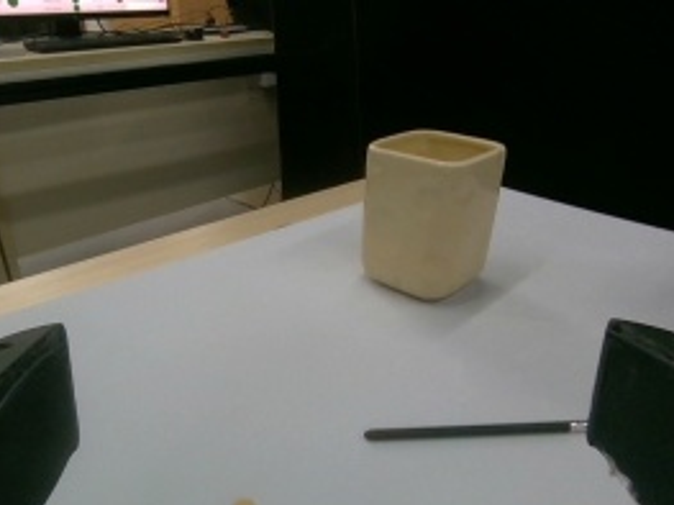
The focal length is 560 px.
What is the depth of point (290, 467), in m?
0.28
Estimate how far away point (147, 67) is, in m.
1.14
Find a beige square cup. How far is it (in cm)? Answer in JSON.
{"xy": [434, 170], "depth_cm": 37.5}
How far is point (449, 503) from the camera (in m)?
0.27
